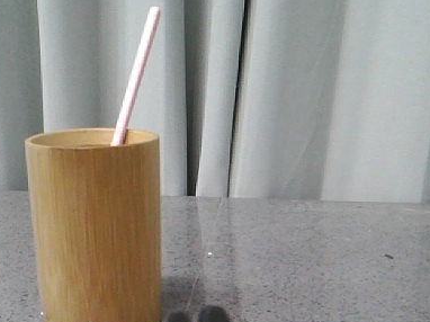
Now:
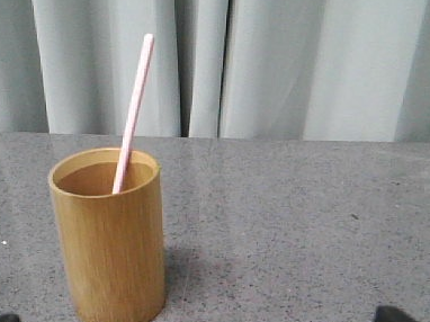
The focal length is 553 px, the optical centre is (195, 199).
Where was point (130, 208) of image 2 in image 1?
[120, 170]
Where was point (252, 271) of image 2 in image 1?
[270, 299]
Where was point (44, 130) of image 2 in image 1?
hidden
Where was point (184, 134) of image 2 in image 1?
[190, 194]
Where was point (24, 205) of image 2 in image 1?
[4, 242]
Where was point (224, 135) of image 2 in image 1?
[234, 195]
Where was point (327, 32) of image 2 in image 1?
[342, 87]
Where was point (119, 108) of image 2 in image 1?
hidden
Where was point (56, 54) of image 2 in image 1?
[60, 105]
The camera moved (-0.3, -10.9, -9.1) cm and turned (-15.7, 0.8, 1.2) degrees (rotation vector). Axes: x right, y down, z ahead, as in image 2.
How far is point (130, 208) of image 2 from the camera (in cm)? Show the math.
Same point in image 1: (120, 170)
Lens distortion: small
Without the rotation = (120, 170) rotated by (15.7, -0.8, -1.2) degrees = (106, 13)
Disparity in y = 13 - 208 = -195 px
Pixels from centre = 13 - 199 = -186 px
Depth = (focal length × move down - pixels from centre × move ahead) / disparity = (553 × (-10.9) - (-186) × (-9.1)) / (-195) = (-6027.7 - 1692.6) / (-195) = -7720.3 / (-195) = 39.6 cm
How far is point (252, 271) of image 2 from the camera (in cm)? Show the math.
Same point in image 1: (270, 299)
Lens distortion: small
Without the rotation = (270, 299) rotated by (15.7, -0.8, -1.2) degrees = (262, 145)
Disparity in y = 145 - 271 = -126 px
Pixels from centre = 145 - 199 = -54 px
Depth = (focal length × move down - pixels from centre × move ahead) / disparity = (553 × (-10.9) - (-54) × (-9.1)) / (-126) = (-6027.7 - 491.4) / (-126) = -6519.1 / (-126) = 51.7 cm
